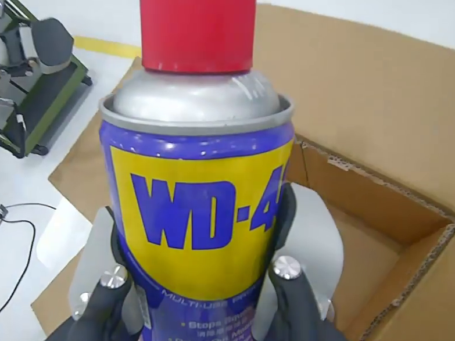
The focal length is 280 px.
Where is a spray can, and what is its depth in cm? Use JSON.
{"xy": [196, 134], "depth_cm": 7.1}
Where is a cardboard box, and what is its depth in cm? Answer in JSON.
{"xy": [408, 129], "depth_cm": 23.2}
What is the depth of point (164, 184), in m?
0.076
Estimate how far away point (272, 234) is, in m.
0.100
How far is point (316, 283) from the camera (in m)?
0.087
